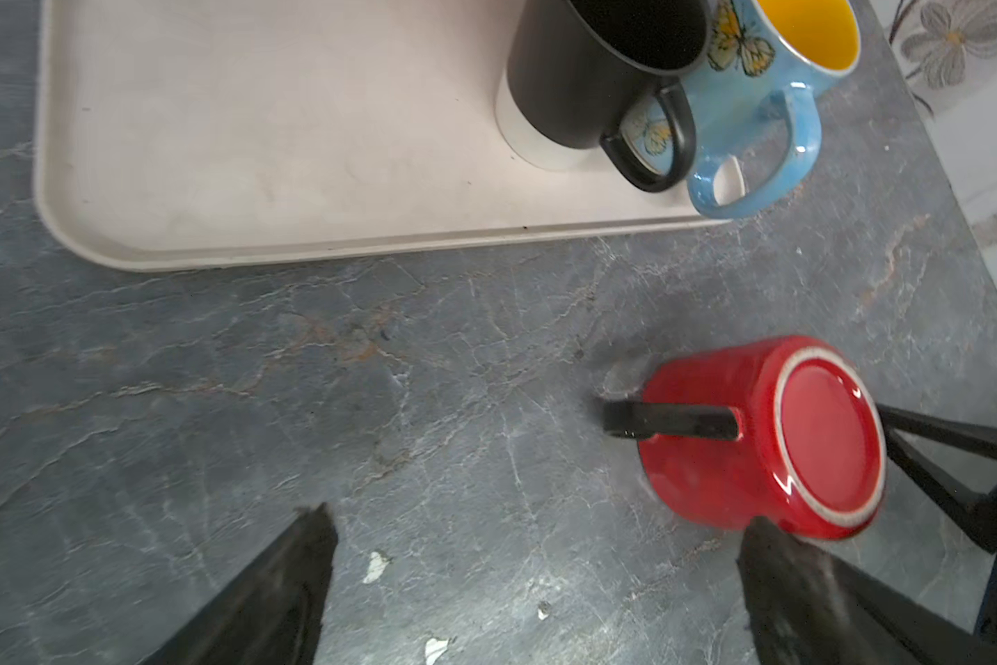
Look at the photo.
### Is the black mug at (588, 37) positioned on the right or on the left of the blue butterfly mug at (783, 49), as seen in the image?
Left

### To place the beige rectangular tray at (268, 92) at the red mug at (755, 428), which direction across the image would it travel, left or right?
Right

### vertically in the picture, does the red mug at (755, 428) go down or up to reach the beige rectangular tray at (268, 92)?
Up

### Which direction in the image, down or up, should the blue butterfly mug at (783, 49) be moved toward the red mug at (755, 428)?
Down

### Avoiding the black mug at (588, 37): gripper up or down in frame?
Down

